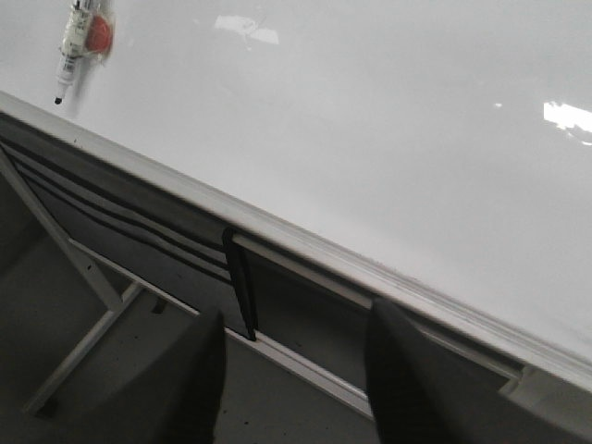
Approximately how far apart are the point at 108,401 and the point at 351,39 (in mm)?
267

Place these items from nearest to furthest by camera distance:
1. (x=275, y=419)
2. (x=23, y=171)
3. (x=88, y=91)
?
(x=88, y=91) → (x=23, y=171) → (x=275, y=419)

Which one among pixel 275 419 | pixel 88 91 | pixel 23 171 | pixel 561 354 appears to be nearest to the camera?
pixel 561 354

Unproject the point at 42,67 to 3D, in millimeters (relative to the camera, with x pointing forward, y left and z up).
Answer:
(414, 233, 132)

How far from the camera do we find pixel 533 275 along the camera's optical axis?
27.7 cm

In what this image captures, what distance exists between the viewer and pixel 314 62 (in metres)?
0.30

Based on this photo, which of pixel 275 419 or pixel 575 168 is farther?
pixel 275 419

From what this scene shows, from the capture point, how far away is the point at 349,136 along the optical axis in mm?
306

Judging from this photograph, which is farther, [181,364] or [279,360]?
[279,360]

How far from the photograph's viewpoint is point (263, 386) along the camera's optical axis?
1.07 meters

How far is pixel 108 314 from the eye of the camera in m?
1.15

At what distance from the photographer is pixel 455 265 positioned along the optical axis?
29.5 cm

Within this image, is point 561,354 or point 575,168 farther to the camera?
point 561,354

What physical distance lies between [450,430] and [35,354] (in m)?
1.37

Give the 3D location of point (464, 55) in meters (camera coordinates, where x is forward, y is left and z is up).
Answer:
(0.265, -0.096, 0.091)

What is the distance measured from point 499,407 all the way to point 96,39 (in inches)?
15.59

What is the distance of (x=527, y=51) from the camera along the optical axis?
9.86 inches

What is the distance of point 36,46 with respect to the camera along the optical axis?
41.1 cm

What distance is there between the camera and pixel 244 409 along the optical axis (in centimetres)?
104.8

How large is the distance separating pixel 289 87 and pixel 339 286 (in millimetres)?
158

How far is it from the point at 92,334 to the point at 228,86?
40.61 inches

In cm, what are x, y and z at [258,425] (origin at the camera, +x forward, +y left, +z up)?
(103.0, 9.3, -48.0)
